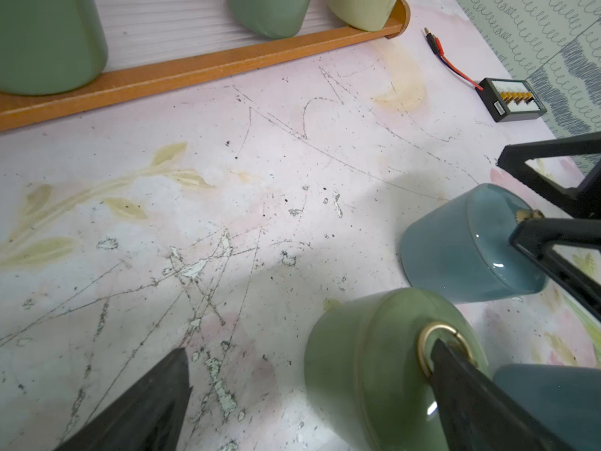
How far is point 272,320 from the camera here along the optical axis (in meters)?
0.17

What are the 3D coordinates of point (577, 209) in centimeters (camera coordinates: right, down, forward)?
(21.3, -1.1, 18.3)

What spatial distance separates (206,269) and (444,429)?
144 mm

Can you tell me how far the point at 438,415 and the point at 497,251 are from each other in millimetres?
104

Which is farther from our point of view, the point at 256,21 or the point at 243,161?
the point at 256,21

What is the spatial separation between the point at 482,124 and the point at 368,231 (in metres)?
0.29

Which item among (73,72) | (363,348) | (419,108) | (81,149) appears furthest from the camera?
(419,108)

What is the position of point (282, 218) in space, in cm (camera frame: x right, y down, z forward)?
(-1.4, -0.5, 20.0)

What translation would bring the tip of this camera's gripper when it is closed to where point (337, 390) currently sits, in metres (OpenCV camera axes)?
(0.012, 0.022, 0.020)

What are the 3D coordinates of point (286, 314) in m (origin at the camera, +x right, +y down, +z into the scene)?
(-0.009, 0.057, 0.176)

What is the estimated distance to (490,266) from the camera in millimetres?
151

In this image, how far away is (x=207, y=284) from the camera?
0.17 meters

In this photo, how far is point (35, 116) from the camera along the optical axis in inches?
5.82

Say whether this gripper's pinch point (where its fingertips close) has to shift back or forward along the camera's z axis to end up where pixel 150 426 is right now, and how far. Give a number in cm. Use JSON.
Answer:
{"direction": "back", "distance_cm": 2.1}

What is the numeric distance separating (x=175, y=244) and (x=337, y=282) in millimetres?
118

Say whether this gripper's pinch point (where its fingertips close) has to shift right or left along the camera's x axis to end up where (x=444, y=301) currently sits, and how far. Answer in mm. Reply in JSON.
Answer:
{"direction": "right", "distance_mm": 67}

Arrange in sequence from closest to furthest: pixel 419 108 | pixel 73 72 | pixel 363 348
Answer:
pixel 363 348
pixel 73 72
pixel 419 108

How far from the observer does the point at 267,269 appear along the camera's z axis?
0.18 meters

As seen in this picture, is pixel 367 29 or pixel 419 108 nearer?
pixel 367 29

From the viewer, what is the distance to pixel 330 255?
203mm

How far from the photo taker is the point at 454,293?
184 millimetres

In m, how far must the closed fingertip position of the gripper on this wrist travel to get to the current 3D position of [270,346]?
0.08

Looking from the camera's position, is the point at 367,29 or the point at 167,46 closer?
the point at 167,46

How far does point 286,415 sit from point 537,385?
186mm

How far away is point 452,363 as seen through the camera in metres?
0.09

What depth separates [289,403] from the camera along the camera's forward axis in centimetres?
15.9
